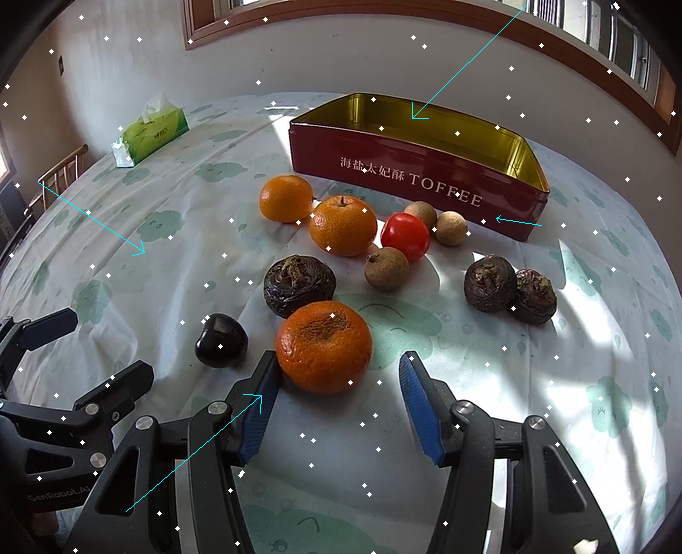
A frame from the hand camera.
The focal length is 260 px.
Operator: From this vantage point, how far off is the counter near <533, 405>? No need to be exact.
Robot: Somewhere near 11 centimeters.
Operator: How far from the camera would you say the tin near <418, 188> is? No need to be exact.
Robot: It's roughly 19 centimeters from the lens.
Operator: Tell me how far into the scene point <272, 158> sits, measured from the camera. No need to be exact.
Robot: It's about 26 centimeters away.
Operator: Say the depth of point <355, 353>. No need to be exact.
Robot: Roughly 10 centimeters from the viewpoint.
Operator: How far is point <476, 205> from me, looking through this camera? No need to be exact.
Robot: The camera is 18 centimeters from point <476, 205>.
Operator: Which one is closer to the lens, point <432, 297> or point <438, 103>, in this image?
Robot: Point <432, 297>, I think.
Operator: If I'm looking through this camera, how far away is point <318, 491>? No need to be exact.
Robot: I'd say 9 centimeters.
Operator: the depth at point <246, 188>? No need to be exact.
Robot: Close to 22 centimeters.
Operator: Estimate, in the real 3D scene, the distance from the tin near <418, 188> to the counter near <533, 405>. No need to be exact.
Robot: Looks like 18 centimeters.
